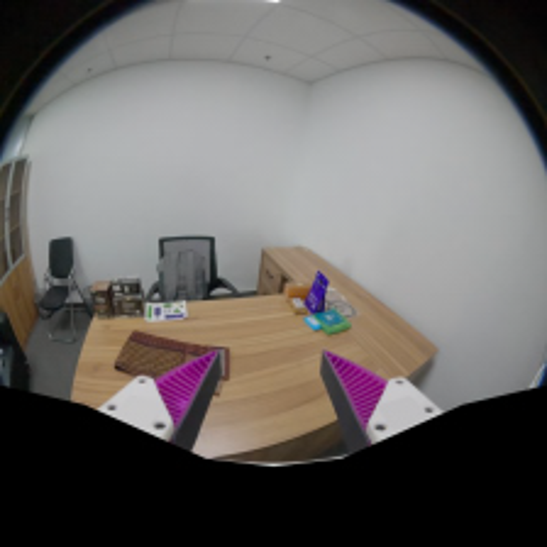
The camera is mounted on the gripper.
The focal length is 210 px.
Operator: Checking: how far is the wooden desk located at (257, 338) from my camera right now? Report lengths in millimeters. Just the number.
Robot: 809
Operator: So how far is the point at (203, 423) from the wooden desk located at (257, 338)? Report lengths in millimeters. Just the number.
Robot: 416
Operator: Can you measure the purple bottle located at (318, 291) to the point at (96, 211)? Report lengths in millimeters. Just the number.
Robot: 1949
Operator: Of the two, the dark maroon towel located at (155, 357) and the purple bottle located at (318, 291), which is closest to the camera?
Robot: dark maroon towel
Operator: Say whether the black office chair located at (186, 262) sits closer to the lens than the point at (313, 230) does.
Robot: Yes
